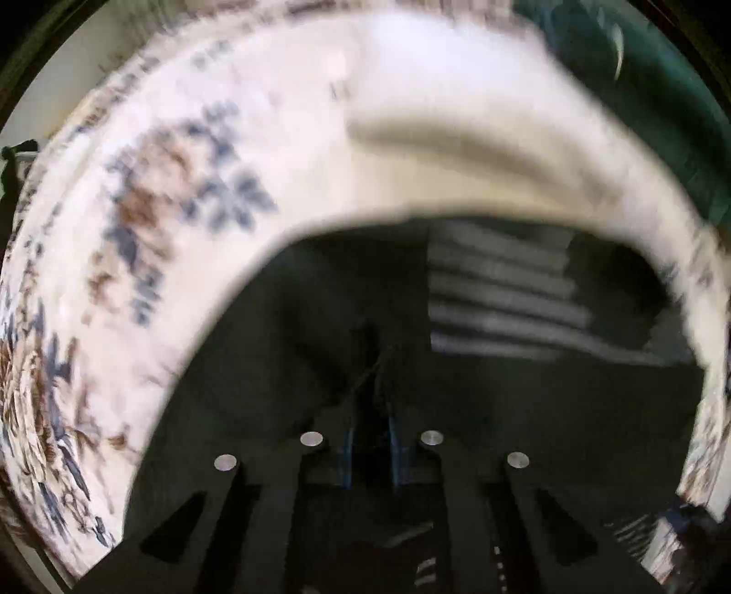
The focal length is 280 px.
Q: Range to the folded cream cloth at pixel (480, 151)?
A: 17.1cm
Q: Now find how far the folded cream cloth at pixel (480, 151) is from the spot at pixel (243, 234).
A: 17.9cm
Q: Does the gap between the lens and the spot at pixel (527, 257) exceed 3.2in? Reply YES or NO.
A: YES
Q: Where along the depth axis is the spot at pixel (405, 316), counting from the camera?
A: 15.0cm
